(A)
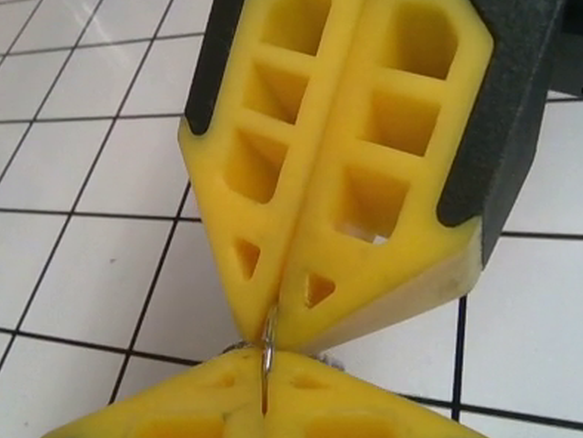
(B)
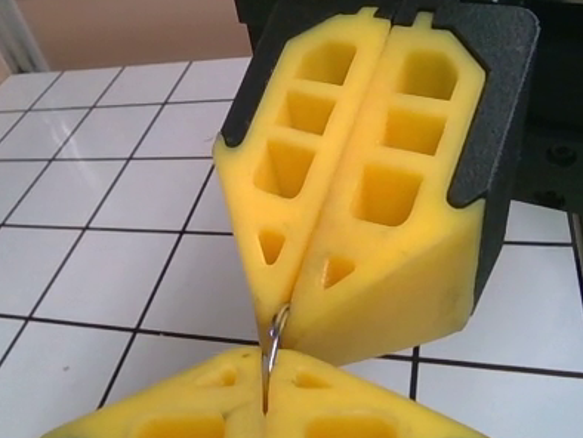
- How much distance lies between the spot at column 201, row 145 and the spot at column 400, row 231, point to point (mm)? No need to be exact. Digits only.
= 508
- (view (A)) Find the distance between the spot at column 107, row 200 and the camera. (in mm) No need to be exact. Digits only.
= 456
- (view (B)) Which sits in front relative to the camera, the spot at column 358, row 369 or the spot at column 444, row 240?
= spot at column 444, row 240
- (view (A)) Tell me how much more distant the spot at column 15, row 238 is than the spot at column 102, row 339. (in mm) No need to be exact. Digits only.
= 76
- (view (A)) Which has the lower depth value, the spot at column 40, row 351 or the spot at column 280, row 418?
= spot at column 280, row 418
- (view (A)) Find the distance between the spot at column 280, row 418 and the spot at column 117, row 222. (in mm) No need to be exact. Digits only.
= 391
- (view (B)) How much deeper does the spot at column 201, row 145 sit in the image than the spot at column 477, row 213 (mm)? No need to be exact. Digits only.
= 492
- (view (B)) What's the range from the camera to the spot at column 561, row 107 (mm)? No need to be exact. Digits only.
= 137
